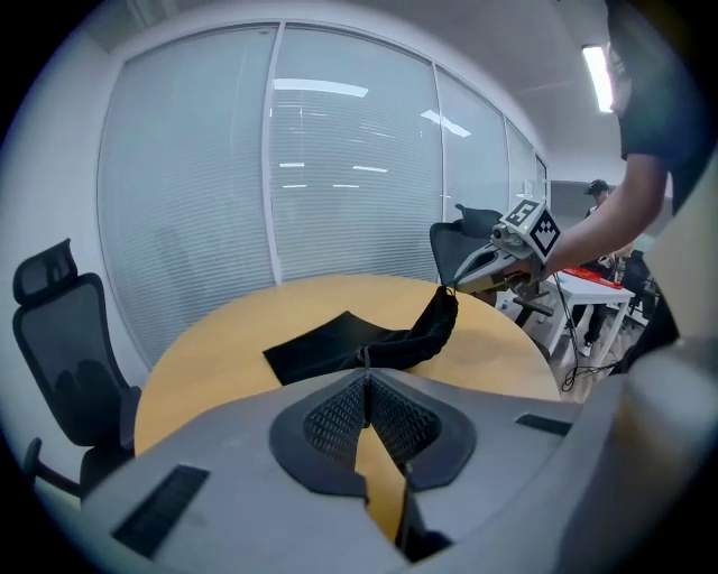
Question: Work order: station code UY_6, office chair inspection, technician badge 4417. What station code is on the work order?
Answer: The station code is UY_6.

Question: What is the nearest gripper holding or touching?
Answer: Apparently the edge of the black fabric

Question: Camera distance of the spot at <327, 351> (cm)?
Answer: 33.0 centimeters.

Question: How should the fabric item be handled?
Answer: Pinch an edge and lift gently

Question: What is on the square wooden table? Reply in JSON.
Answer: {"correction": "the table is round, not square", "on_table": "black cloth item"}

